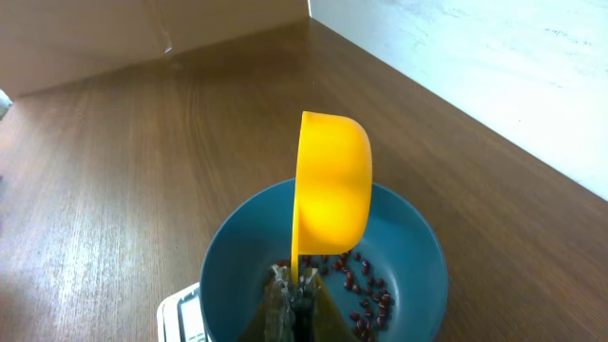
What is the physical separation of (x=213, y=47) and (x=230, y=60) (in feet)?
0.396

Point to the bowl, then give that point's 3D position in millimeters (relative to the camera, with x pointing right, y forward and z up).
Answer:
[418,256], at (88, 230, -65)

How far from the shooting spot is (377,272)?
26.7 cm

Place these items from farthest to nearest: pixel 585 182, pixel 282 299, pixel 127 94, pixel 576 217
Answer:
pixel 127 94
pixel 585 182
pixel 576 217
pixel 282 299

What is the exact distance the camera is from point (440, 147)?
1.434 feet

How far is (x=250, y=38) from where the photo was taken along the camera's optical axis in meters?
0.873

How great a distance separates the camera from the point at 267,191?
0.272 m

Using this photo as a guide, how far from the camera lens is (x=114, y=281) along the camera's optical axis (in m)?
0.341

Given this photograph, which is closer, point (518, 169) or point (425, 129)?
point (518, 169)

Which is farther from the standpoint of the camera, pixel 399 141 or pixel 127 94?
pixel 127 94

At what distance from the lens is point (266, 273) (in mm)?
277

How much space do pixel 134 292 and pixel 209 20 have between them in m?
0.744

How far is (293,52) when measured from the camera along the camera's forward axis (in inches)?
29.65

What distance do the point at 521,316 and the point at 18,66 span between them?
106.0 centimetres

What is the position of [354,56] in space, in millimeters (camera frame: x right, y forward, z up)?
(121, 696, 258)

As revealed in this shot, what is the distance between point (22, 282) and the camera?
1.165 feet

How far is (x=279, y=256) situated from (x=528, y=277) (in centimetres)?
23.6

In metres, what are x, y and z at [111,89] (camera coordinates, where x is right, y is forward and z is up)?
(-0.450, 0.726, 0.192)
